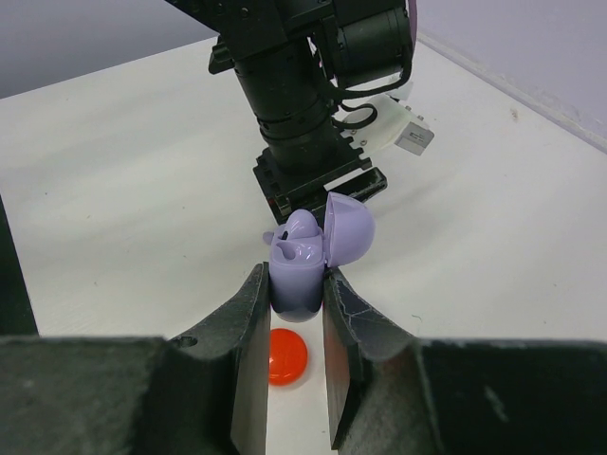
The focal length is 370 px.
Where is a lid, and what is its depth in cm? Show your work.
Position in the image: (348, 220)
Edge pixels: (349, 197), (349, 263)
Apparent size = 263 - 197 = 66 px
Physical size ≈ 2.4 cm
Distance = focal length · physical size / apparent size = 370 · 2.4 / 66 = 13.5 cm
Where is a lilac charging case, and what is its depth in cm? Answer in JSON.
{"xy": [302, 250], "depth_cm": 13.7}
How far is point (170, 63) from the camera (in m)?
0.61
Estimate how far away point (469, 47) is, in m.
0.61
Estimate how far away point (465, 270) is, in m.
0.39
